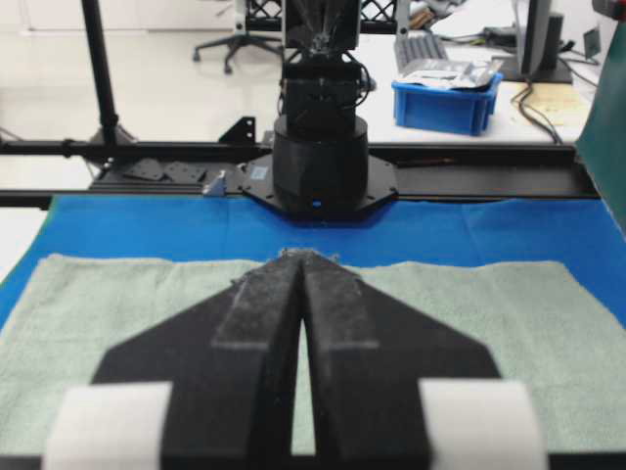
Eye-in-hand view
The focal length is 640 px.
(1) If I drew a straight line from the spot at pixel (434,218) to the spot at pixel (499,178), how long would it be in metres? Just the number.
Solution: 0.153
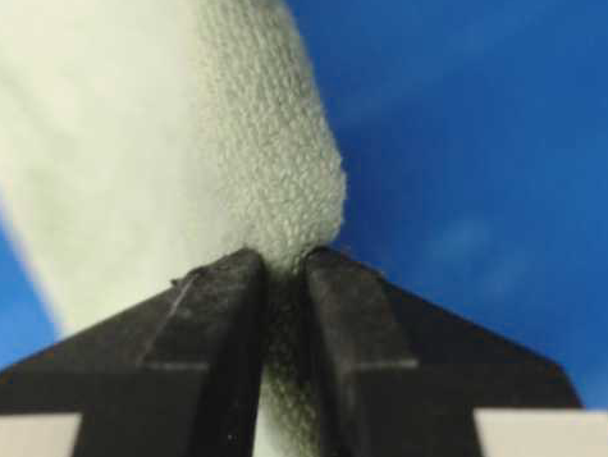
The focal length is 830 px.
(2) If I drew a straight line from the spot at pixel (599,128) to the spot at pixel (474,279), how long would it be in metres? Just the number.
Solution: 0.095
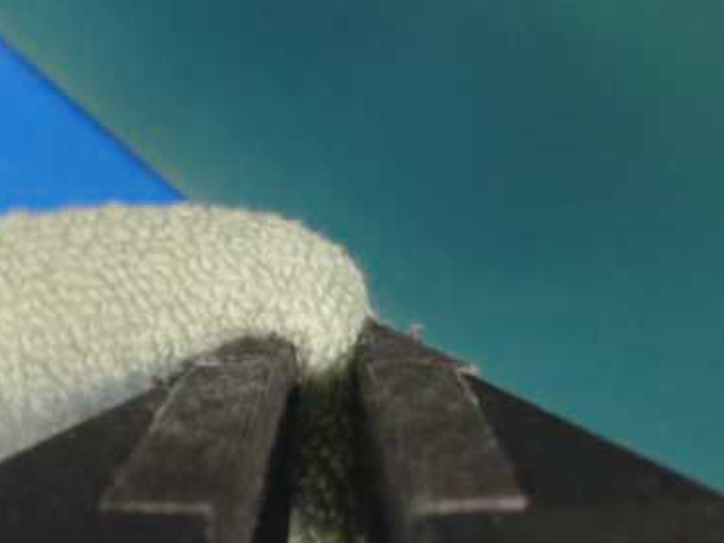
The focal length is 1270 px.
(3) If I drew a straight line from the spot at pixel (12,158) to the spot at pixel (610,425), how long would it be in metres? Just the number.
Solution: 0.301
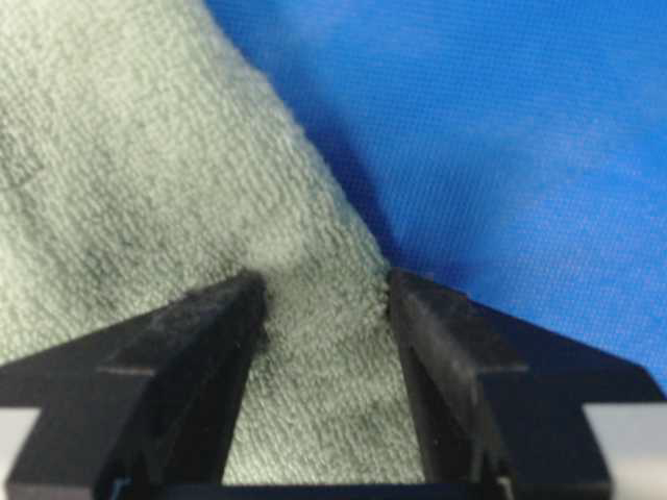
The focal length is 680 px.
(4) If I drew a straight line from the spot at pixel (362,36) to the spot at pixel (590,455), how long would it be in metres? Just the number.
Solution: 0.102
